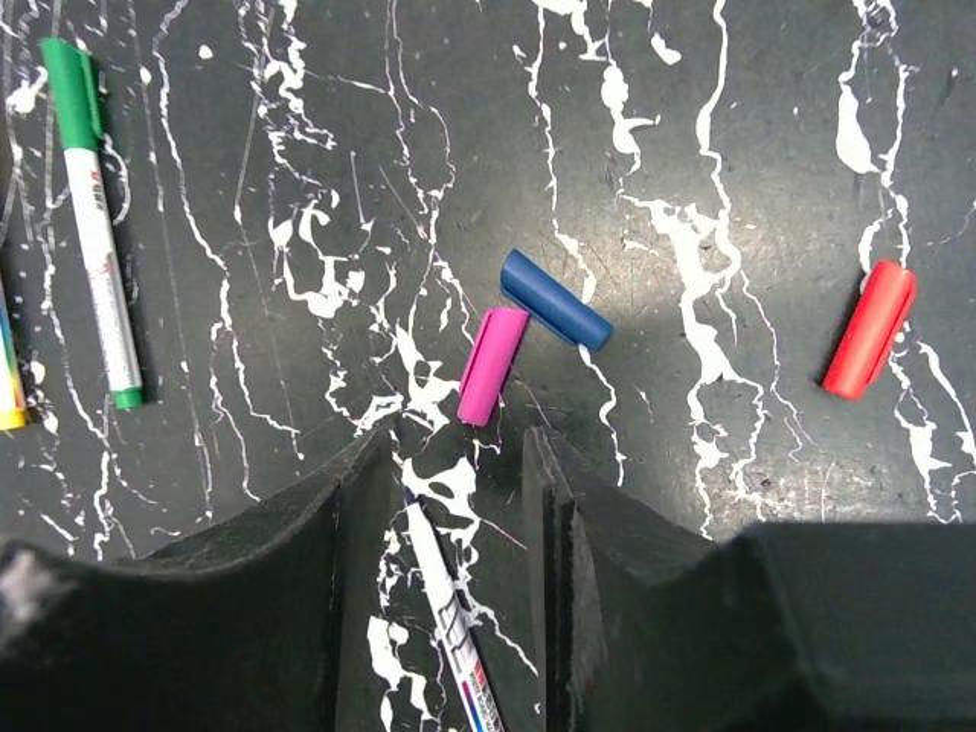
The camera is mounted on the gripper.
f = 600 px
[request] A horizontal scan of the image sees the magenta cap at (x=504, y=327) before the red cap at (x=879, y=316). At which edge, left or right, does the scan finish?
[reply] Right
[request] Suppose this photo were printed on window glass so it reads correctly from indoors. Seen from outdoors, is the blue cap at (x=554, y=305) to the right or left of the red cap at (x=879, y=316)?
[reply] Right
